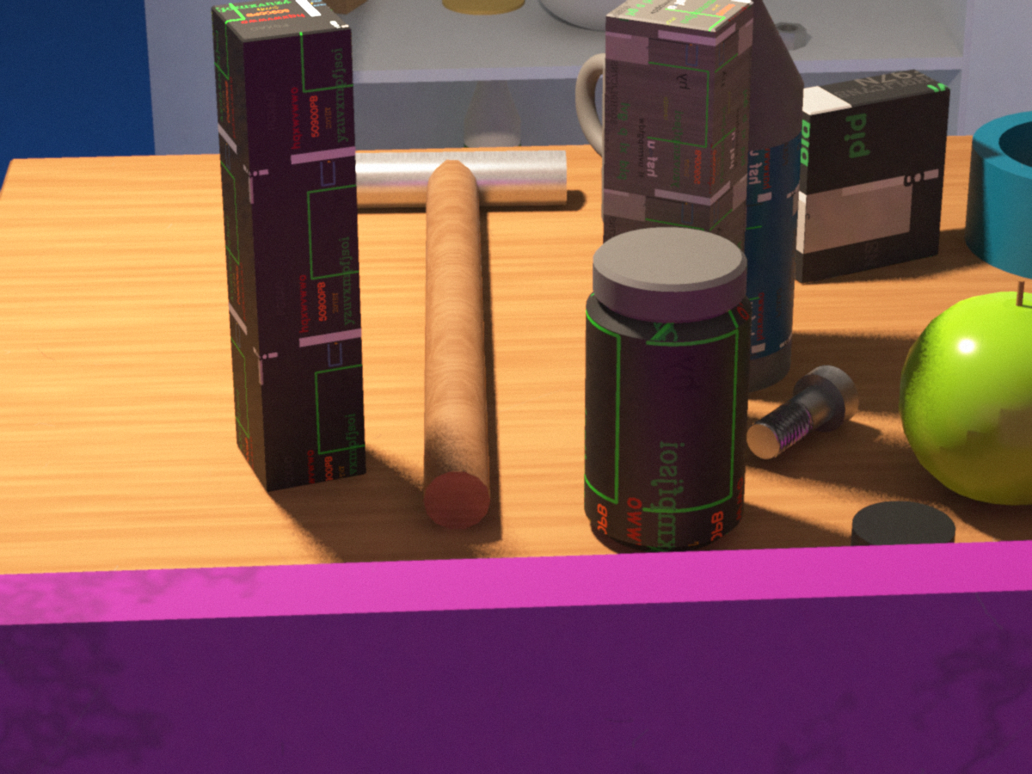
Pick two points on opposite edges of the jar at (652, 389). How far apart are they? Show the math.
Actual size ≈ 5.9 cm
Edge pixels: (585, 388), (748, 391)
Size in the image = √((748 − 585)² + (391 − 388)²) = 163 px
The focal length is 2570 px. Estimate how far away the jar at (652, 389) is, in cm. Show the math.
Distance from the camera = focal length × actual size ÷ size in the image = 2570 × 5.9 ÷ 163 = 93.0 cm
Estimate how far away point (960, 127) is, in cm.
250.7
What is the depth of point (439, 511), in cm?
96.1
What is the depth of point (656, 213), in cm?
98.2
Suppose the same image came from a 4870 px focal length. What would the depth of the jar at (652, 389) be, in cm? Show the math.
Distance from the camera = focal length × actual size ÷ size in the image = 4870 × 5.9 ÷ 163 = 176.3 cm
